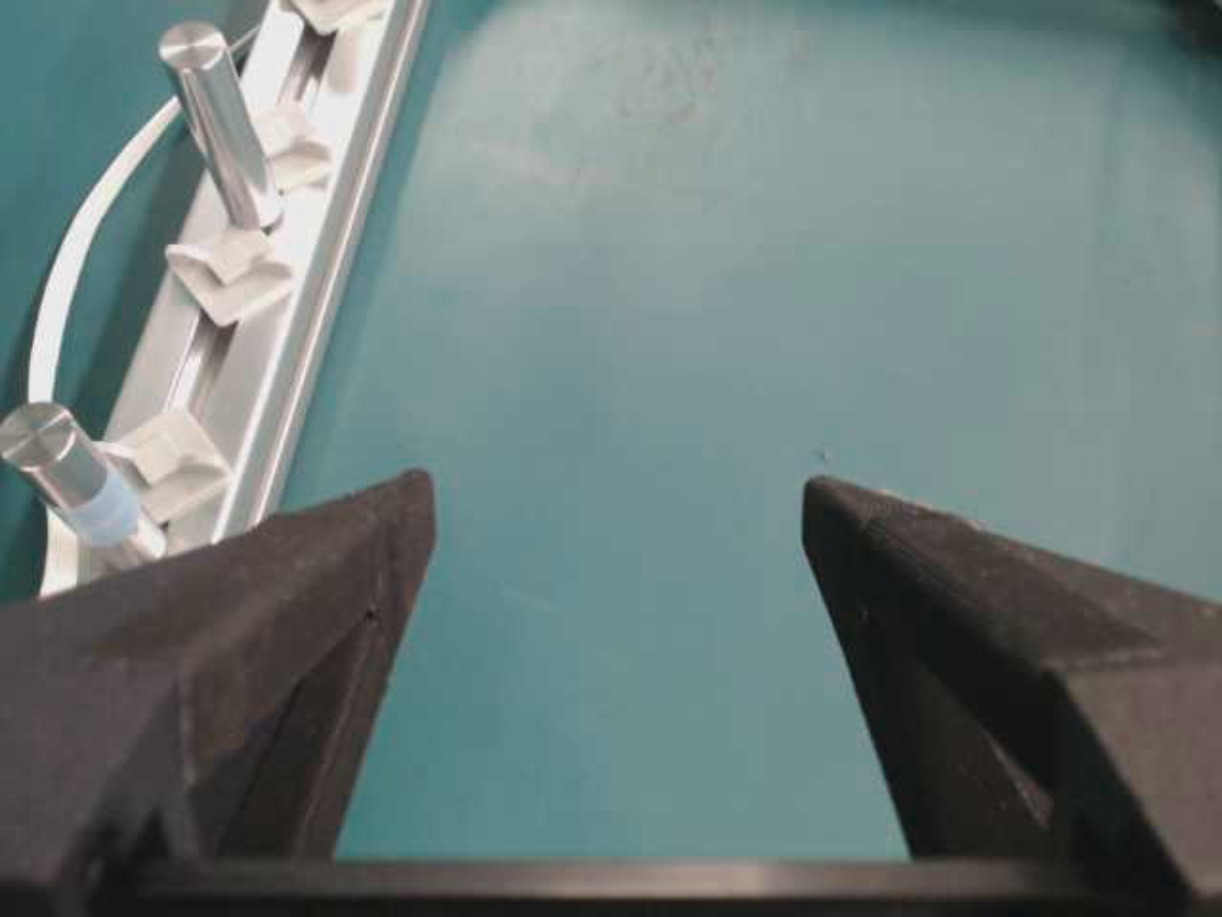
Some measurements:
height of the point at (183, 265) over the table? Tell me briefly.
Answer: The point at (183, 265) is 3.8 cm above the table.
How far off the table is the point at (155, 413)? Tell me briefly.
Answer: Measured up from the table, the point at (155, 413) is at 3.3 cm.
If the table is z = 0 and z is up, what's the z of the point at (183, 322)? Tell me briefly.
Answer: The point at (183, 322) is 3.3 cm above the table.
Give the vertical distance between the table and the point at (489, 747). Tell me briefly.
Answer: Relative to the table, the height of the point at (489, 747) is 0.0 cm.
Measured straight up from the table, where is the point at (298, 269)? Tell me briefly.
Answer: Measured up from the table, the point at (298, 269) is at 3.2 cm.
